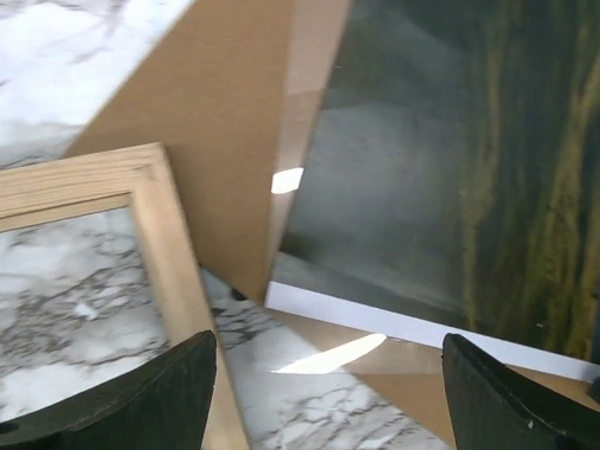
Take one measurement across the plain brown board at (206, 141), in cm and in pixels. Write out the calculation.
Actual size ≈ 7.5 cm
Opposite edges: (84, 130), (277, 148)
Apparent size = sqrt((277 - 84)^2 + (148 - 130)^2) = 194 px
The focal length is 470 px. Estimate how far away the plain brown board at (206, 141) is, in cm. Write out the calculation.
Depth = focal length * actual size / apparent size = 470 * 7.5 / 194 = 18.2 cm
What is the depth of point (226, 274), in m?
0.205
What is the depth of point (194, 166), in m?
0.192
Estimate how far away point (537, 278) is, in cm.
25.7
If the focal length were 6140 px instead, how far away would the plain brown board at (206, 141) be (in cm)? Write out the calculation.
Depth = focal length * actual size / apparent size = 6140 * 7.5 / 194 = 237.4 cm
